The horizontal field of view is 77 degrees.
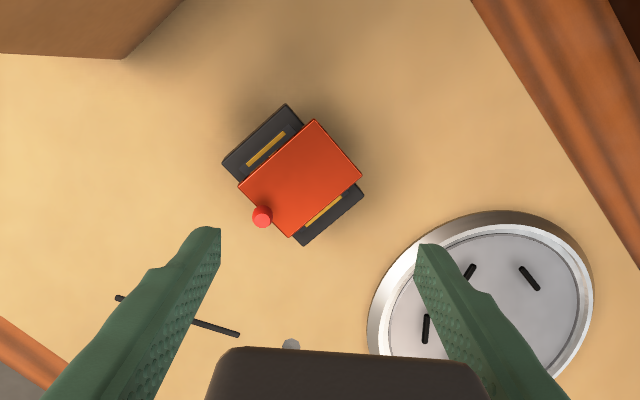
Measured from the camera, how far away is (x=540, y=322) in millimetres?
447

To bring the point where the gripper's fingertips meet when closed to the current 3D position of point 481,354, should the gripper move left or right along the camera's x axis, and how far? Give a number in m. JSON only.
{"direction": "right", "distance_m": 0.041}

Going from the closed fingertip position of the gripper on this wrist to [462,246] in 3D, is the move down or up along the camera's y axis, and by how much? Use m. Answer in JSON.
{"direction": "down", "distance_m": 0.025}

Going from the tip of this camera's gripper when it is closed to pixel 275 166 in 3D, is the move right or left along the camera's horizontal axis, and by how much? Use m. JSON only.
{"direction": "left", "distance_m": 0.034}

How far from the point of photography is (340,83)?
35.4 cm

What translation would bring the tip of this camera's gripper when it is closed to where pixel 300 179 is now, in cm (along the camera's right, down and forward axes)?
(-1.5, -3.8, 14.5)

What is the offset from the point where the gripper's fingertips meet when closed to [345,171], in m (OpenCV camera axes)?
(0.020, -0.045, 0.146)

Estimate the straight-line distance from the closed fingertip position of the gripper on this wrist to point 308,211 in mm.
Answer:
154

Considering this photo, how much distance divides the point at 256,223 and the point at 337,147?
84mm

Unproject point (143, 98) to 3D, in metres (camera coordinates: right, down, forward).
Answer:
(-0.150, -0.086, 0.341)

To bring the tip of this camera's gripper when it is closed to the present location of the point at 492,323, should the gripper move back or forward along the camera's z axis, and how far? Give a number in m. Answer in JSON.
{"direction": "back", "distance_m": 0.055}

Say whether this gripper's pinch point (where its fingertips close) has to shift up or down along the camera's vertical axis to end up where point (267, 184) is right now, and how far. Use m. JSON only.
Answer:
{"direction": "up", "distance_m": 0.034}

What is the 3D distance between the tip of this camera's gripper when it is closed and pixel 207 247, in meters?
0.046

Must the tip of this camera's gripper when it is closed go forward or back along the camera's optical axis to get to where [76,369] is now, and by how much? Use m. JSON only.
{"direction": "back", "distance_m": 0.083}

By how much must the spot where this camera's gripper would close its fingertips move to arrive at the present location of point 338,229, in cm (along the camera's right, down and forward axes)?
(1.9, 0.7, 22.9)

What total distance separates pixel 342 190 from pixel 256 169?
0.069m

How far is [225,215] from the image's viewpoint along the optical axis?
1.249 feet

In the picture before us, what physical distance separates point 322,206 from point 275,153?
0.056 metres

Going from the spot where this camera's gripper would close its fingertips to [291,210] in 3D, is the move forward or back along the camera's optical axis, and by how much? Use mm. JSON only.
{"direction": "forward", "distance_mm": 152}

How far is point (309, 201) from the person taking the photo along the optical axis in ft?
1.044
